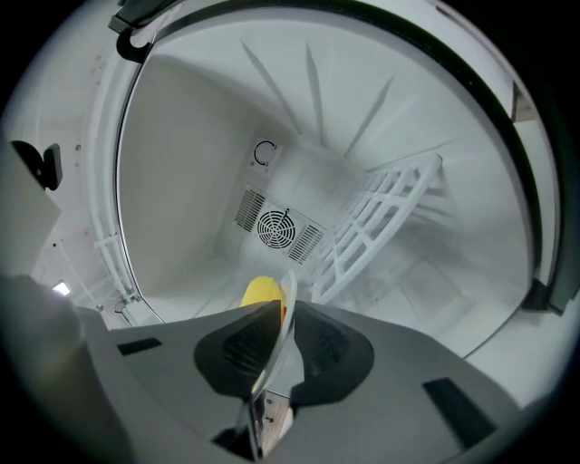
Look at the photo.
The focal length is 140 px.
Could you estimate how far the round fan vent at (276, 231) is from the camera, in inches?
Approx. 11.0 inches.

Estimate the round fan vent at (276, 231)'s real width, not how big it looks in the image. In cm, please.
Approx. 8.0 centimetres.

